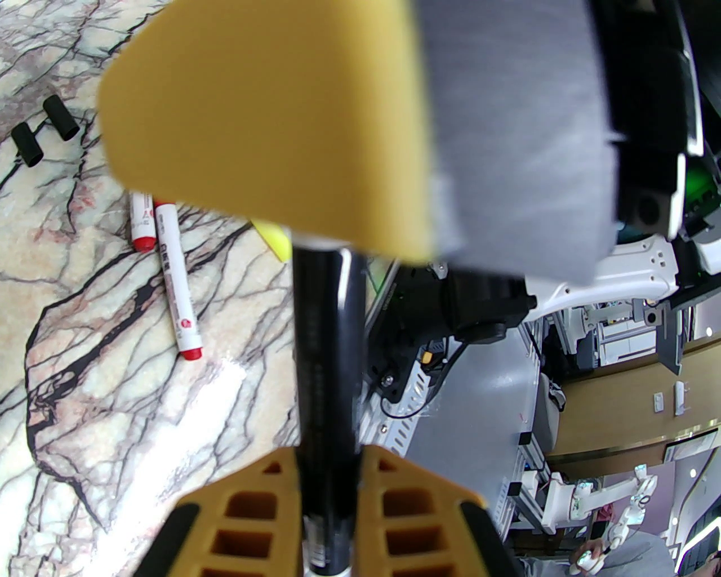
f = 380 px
When you look at this picture and think about how far things are from the camera, which would you say is nearer, the long brown counter at (619, 394) or pixel (101, 170)?
pixel (101, 170)
Tell me how far into the scene pixel (283, 332) sits, measured from the camera. (Unit: millimeters)
301 millimetres
I'd like the distance from the camera to pixel (121, 416). (Unit: millimeters)
193 millimetres
Checking: how far is pixel (155, 334) from my camera right now (millimeters)?
225 millimetres
